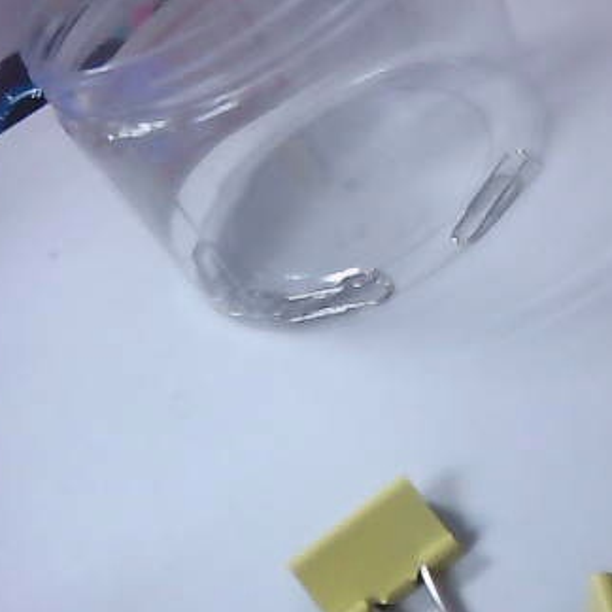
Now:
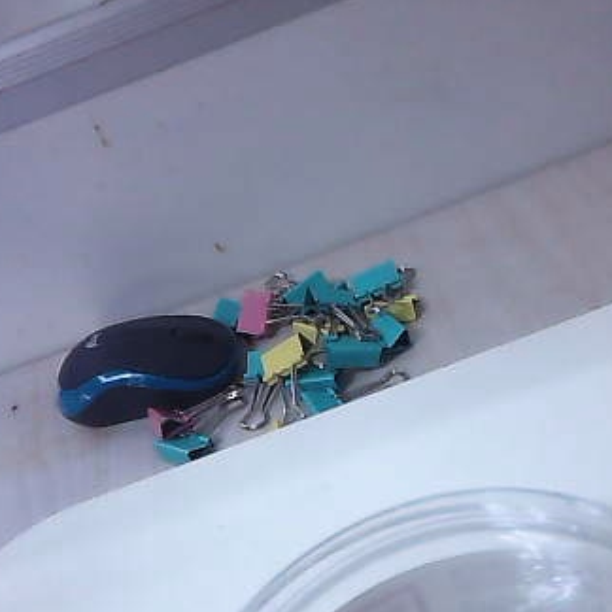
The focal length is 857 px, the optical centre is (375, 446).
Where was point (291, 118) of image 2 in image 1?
out of view
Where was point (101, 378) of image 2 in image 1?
[9, 98]
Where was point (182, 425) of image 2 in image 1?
hidden
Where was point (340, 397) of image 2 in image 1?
hidden
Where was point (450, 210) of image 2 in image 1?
out of view
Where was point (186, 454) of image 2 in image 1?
hidden
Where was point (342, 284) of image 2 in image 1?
out of view
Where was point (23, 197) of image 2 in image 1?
out of view
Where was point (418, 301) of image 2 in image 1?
out of view
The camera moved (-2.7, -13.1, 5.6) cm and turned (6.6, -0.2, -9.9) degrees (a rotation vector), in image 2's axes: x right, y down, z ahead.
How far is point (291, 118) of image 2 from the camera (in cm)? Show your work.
Match in image 1: out of view, so can't triangulate
Depth ≈ 46.4 cm
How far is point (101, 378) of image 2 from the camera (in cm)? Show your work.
Match in image 1: (9, 98)
Lens distortion: small
Corrected for the turn = (9, 98) rotated by (-6.6, 0.2, 9.9) degrees = (82, 154)
Shift in y = 154 - 378 = -224 px
Pixels from centre = 154 - 446 = -292 px
Depth = (focal length · move down - pixels from centre · move ahead) / shift = (857 · (-13.1) - (-292) · 5.6) / (-224) = (-11226.7 - (-1635.2)) / (-224) = -9591.5 / (-224) = 42.8 cm
